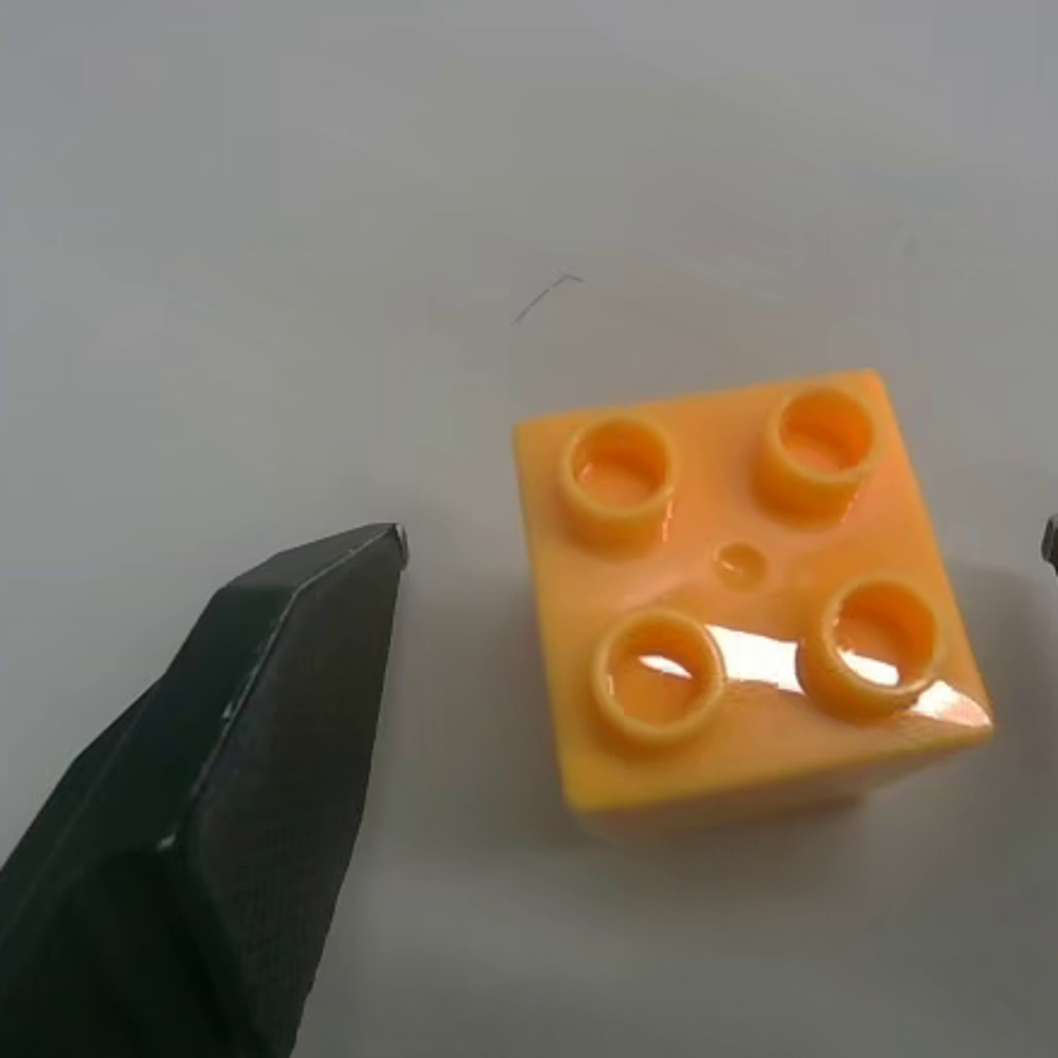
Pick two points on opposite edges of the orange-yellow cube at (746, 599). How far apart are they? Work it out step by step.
Real span ≈ 3.4 cm
Endpoints: (540, 630), (943, 570)
Apparent span = √((943 − 540)² + (630 − 570)²) = 407 px
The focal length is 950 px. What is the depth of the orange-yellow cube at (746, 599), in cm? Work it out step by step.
Distance from the camera = focal length × real span / apparent span = 950 × 3.4 / 407 = 7.9 cm
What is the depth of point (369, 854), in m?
0.086
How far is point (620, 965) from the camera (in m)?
0.084
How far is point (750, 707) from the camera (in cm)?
7.4
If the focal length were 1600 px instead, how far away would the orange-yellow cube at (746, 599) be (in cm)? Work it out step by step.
Distance from the camera = focal length × real span / apparent span = 1600 × 3.4 / 407 = 13.4 cm
